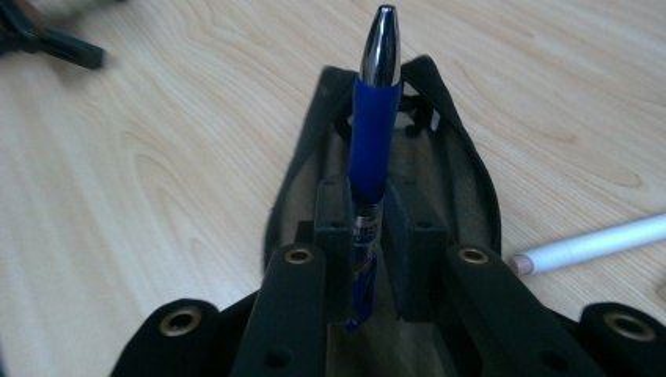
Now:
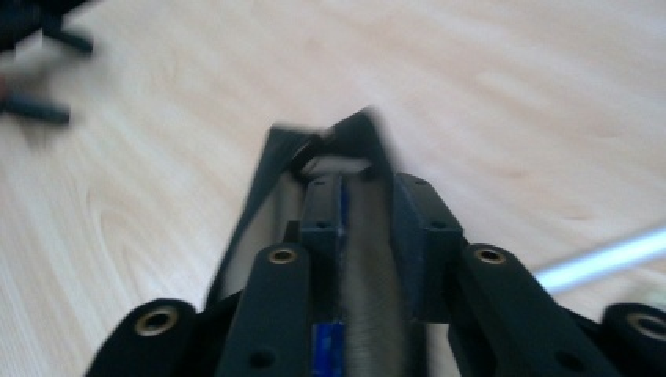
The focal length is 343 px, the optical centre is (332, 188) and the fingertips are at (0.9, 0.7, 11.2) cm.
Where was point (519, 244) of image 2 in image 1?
[567, 209]
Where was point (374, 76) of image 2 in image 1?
[424, 30]
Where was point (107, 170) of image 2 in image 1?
[141, 114]
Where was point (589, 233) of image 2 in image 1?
[643, 201]
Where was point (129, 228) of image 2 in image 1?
[163, 170]
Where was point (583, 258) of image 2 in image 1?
[633, 227]
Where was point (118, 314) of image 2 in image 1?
[154, 253]
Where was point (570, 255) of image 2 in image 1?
[622, 223]
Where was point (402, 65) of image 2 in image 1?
[454, 21]
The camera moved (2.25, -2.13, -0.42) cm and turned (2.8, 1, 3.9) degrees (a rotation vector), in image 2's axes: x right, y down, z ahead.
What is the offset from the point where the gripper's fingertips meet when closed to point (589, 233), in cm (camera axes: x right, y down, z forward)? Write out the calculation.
Same point in image 1: (643, 201)
Lens distortion: small
Corrected for the turn = (643, 201) rotated by (-2.8, -1, -3.9) degrees = (633, 197)
Disparity in x = 633 - 589 = 44 px
Pixels from centre = 633 - 332 = 301 px
Depth = (focal length × move right - pixels from centre × move ahead) / disparity = (343 × 2.25 - 301 × (-0.42)) / 44 = (771.75 - (-126.42)) / 44 = 898.17 / 44 = 20.4 cm
Right of the camera ≈ 15.5 cm
Down from the camera ≈ 2.7 cm
From the fingertips = (right, down, depth) - fingertips = (15.5, 2.7, 20.4) - (0.9, 0.7, 11.2) = (14.6, 2.0, 9.2) cm
Between the fingers? no
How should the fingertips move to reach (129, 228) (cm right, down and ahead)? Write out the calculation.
Same point in image 1: (163, 170)
Lens distortion: small
Corrected for the turn = (163, 170) rotated by (-2.8, -1, -3.9) degrees = (155, 199)
Disparity in y = 199 - 228 = -29 px
Pixels from centre = 199 - 188 = 11 px
Depth = (focal length × move down - pixels from centre × move ahead) / disparity = (343 × (-2.13) - 11 × (-0.42)) / (-29) = (-730.59 - (-4.62)) / (-29) = -725.97 / (-29) = 25.0 cm
Right of the camera = (x - centre x) × depth / focal length = (129 - 332) × 25.0 / 343 = -14.8 cm
Down from the camera = (y - centre y) × depth / focal length = (228 - 188) × 25.0 / 343 = 2.9 cm
From the fingertips = (right, down, depth) - fingertips = (-14.8, 2.9, 25.0) - (0.9, 0.7, 11.2) = (-15.7, 2.2, 13.8) cm
Between the fingers? no
